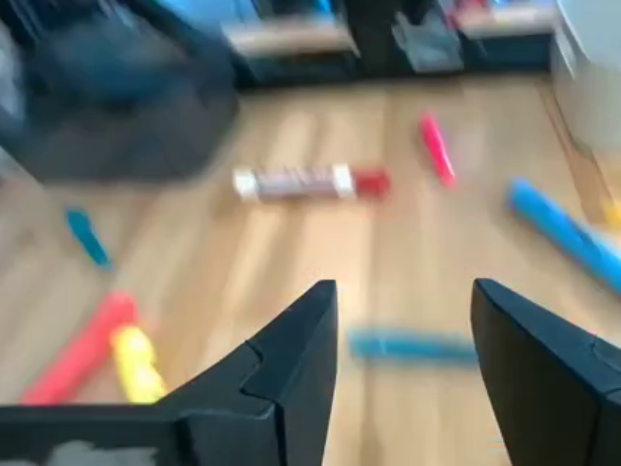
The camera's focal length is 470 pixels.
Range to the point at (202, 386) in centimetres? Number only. 6.3
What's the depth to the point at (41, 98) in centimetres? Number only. 48.7
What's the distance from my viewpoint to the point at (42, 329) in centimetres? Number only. 33.9
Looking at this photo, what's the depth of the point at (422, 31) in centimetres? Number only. 44.6
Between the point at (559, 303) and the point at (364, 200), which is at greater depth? point at (364, 200)
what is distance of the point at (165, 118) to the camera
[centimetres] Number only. 37.8
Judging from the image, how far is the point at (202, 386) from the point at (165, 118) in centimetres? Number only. 34.7
